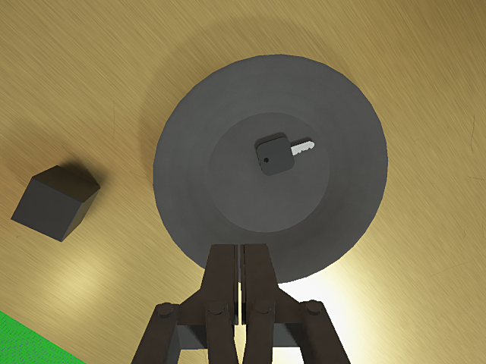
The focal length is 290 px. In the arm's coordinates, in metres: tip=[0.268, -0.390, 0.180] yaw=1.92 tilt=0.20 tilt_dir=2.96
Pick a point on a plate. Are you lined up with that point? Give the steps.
Plate: at (231, 179)
Going straight down, the gripper lands at: (223, 178)
Offset right in the image: about 0.006 m
Offset up in the image: about -0.001 m
Image right, in the arm's axes = (cos(yaw), sin(yaw)) = (cos(1.92), sin(1.92)) = (-0.342, 0.940)
Image up, in the arm's axes = (-sin(yaw), cos(yaw)) = (-0.940, -0.342)
Move = offset right * image right + offset up * image up = 0.006 * (-0.342, 0.940) + (-0.001) * (-0.940, -0.342) = (-0.001, 0.006) m
New position = tip + move = (0.268, -0.390) + (-0.001, 0.006) = (0.267, -0.384) m
Distance to move = sqrt((-0.001)^2 + 0.006^2) = 0.006 m
Lined up (within 0.02 m)? 0.006 < 0.02, so yes
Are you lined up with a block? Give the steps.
Block: at (55, 202)
Going straight down, the gripper lands at: (223, 178)
Offset right in the image: about -0.112 m
Offset up in the image: about -0.003 m
Image right, in the arm's axes = (cos(yaw), sin(yaw)) = (cos(1.92), sin(1.92)) = (-0.342, 0.940)
Image up, in the arm's axes = (-sin(yaw), cos(yaw)) = (-0.940, -0.342)
Move = offset right * image right + offset up * image up = -0.112 * (-0.342, 0.940) + (-0.003) * (-0.940, -0.342) = (0.041, -0.104) m
New position = tip + move = (0.268, -0.390) + (0.041, -0.104) = (0.309, -0.494) m
Distance to move = sqrt(0.041^2 + (-0.104)^2) = 0.112 m
Lined up (within 0.02 m)? 0.112 >= 0.02, so no
